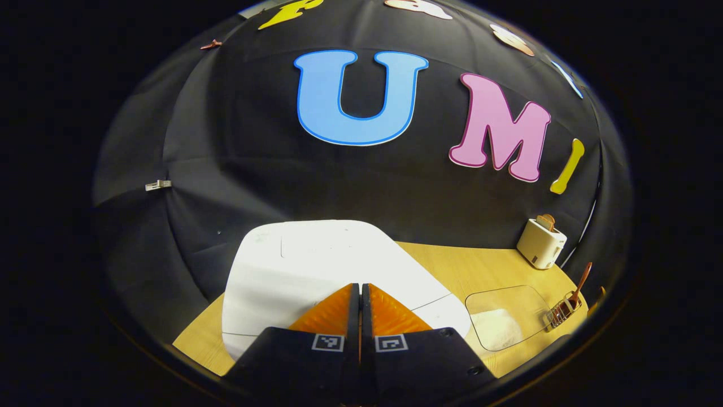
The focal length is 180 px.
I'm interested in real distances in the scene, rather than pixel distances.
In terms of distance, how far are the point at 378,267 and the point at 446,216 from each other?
0.391m

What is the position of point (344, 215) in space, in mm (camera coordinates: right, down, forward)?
(-53, 28, 547)

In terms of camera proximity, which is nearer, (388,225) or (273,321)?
(273,321)

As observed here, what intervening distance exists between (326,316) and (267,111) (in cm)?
52.8

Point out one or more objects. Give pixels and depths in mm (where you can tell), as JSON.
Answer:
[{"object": "wooden spoon", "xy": [584, 276]}, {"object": "bowl", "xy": [502, 321]}, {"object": "white rice cooker", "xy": [316, 265], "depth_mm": 196}, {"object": "wire chopstick holder", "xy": [560, 311]}]

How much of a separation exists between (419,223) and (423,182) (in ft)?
0.507

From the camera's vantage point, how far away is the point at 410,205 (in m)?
0.503

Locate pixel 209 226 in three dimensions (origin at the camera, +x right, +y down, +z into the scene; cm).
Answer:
(-54.7, 7.7, 47.8)

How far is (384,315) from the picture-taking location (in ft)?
0.306

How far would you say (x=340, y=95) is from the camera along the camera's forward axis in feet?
1.157

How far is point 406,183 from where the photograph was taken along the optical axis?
0.464 metres

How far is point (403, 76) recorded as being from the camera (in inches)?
12.26

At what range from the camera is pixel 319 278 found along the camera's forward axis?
6.91 inches

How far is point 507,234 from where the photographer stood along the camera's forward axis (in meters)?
0.515

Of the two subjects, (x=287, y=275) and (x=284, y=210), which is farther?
(x=284, y=210)

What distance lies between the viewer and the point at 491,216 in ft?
1.595

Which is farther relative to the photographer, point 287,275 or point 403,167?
point 403,167

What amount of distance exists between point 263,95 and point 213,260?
2.166ft
